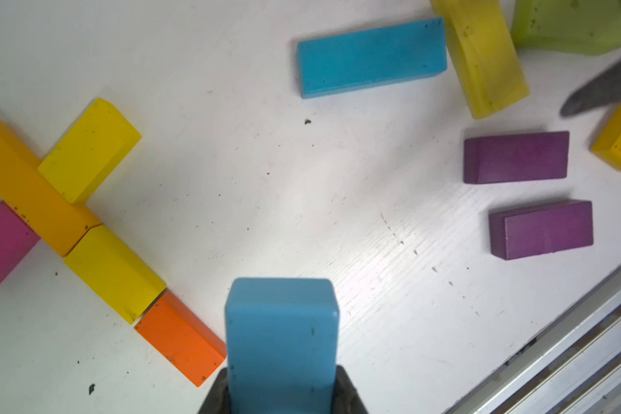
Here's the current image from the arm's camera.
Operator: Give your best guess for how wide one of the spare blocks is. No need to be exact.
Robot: About 3 centimeters.
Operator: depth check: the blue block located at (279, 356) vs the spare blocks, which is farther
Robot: The spare blocks are more distant.
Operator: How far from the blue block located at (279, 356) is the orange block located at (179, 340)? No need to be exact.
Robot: I get 15 centimeters.
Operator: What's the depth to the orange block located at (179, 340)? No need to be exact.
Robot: About 20 centimeters.
